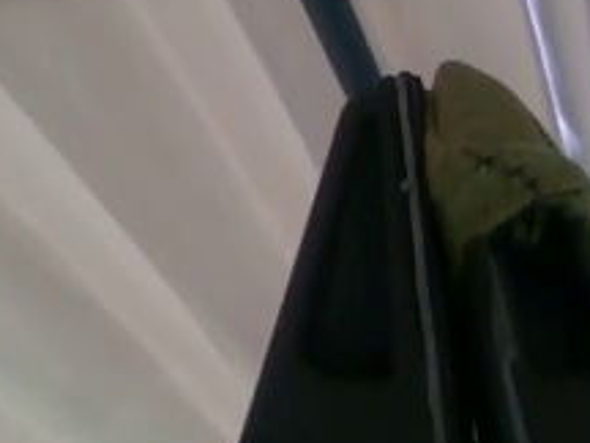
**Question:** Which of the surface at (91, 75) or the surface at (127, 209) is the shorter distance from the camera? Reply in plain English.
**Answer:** It looks like the surface at (91, 75) is nearer.

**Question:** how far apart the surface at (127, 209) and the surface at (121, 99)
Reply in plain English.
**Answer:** About 11.0cm, straight-line.

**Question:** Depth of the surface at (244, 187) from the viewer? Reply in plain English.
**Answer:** The surface at (244, 187) sits about 70.6cm away.

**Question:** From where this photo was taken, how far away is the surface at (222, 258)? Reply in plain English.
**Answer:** Depth: 77.2cm.

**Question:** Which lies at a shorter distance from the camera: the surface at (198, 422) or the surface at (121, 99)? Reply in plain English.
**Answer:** The surface at (121, 99) sits closer.

